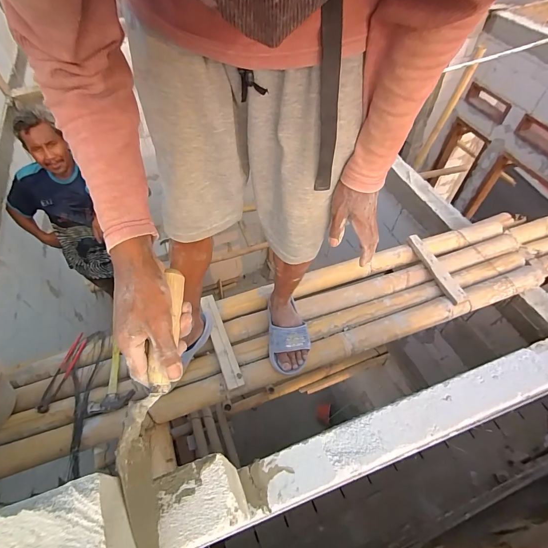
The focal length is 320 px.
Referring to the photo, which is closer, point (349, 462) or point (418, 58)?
point (418, 58)

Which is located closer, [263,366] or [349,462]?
[349,462]

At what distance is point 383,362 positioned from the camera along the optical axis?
224.2 centimetres

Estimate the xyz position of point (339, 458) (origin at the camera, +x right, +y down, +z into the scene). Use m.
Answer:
(0.111, 0.316, 0.540)

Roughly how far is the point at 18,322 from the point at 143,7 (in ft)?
5.425

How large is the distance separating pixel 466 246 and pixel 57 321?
2140 mm

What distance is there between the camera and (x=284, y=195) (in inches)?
21.06

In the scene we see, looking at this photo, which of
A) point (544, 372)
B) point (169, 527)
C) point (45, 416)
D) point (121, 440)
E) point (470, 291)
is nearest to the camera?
point (121, 440)

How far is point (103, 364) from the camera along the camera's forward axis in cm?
85.8

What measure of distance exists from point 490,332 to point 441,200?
23.30 inches

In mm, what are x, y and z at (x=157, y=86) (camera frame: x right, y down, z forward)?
(-160, -253, 436)

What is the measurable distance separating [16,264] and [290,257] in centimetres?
168.6

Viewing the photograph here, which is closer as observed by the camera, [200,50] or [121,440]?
[121,440]

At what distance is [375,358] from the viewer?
224.3 centimetres

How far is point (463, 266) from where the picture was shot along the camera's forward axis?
3.634ft

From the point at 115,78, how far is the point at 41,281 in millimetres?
1923

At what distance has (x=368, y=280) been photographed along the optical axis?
106.7 centimetres

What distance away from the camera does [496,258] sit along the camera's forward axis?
1140 millimetres

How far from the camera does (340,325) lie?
0.982 m

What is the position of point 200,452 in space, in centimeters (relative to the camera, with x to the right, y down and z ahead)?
(-45.3, 109.9, 189.1)

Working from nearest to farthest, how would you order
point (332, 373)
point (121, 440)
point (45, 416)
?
point (121, 440) → point (45, 416) → point (332, 373)

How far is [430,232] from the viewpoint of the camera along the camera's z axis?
4.878 ft

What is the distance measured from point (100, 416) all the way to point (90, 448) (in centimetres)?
7.6
